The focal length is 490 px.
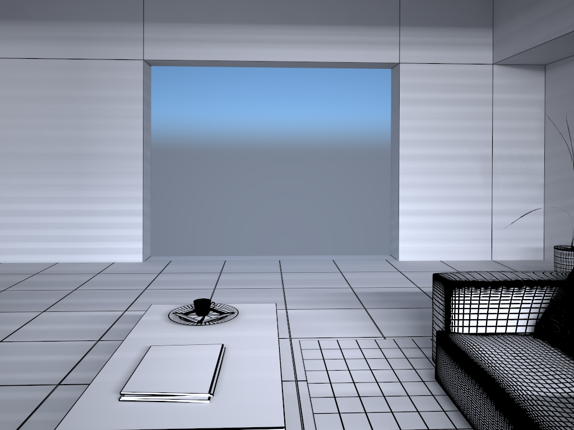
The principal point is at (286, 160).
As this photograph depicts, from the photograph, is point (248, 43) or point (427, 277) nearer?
point (427, 277)

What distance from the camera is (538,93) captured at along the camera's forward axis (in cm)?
561

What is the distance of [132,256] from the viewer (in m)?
5.41

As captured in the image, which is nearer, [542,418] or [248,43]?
[542,418]

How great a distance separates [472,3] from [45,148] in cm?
500

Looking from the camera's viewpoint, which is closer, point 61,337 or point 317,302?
point 61,337

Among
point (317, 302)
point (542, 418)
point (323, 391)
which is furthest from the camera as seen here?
point (317, 302)

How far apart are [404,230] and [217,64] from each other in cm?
285

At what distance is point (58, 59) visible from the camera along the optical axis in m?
5.37

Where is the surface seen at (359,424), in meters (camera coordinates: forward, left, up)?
(2.13, -0.31, -1.14)

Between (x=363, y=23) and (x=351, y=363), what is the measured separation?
3.86 m

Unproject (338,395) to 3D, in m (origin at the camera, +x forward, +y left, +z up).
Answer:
(2.40, -0.25, -1.14)

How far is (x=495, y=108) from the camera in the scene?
5.59 m

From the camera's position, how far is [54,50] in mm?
5369

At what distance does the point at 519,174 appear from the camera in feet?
18.4

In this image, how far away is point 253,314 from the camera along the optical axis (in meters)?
2.40

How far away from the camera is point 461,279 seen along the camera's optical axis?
8.08ft

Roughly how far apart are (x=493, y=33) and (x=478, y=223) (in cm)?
216

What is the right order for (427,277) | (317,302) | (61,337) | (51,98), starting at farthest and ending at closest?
1. (51,98)
2. (427,277)
3. (317,302)
4. (61,337)

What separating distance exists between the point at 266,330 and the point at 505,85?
4548 millimetres

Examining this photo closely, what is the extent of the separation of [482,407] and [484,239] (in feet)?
13.1

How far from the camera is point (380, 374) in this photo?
262 cm

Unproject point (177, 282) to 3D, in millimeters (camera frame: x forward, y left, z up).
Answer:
(4553, 1005, -1129)
